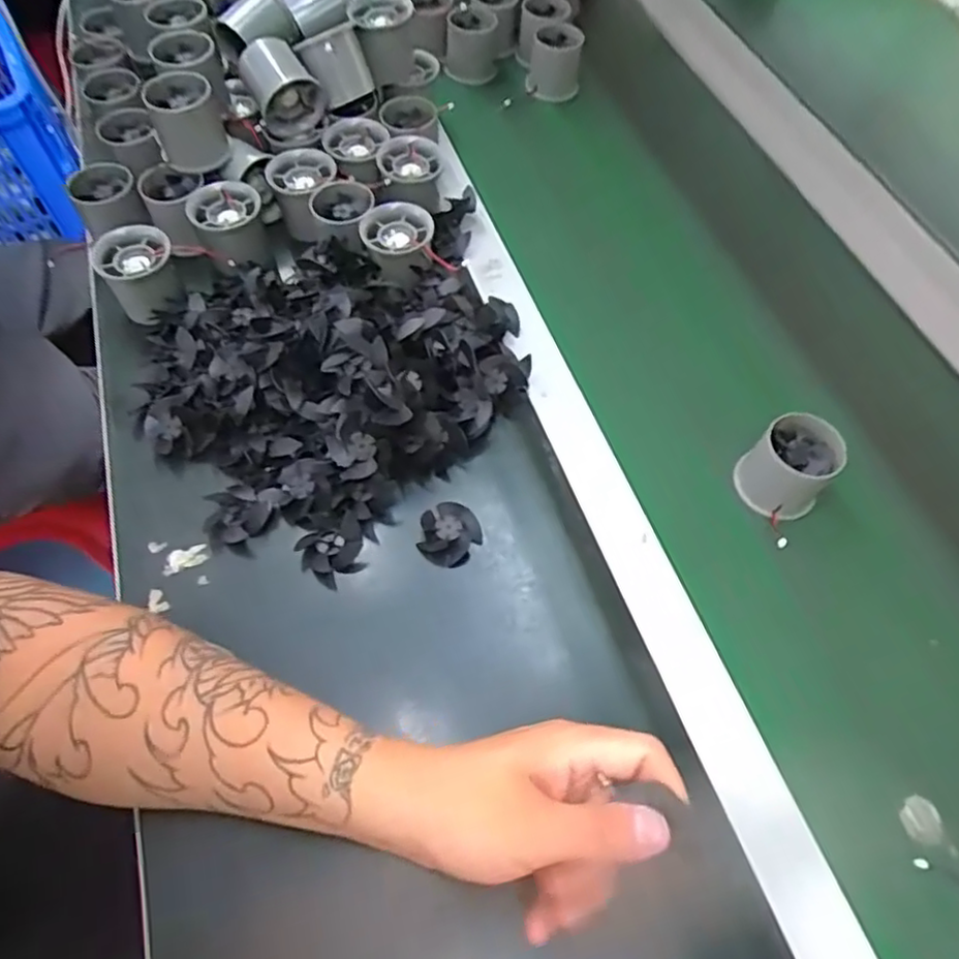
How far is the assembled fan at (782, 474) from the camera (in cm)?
45.9
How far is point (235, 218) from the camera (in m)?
0.536
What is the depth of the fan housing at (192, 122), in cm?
55.4
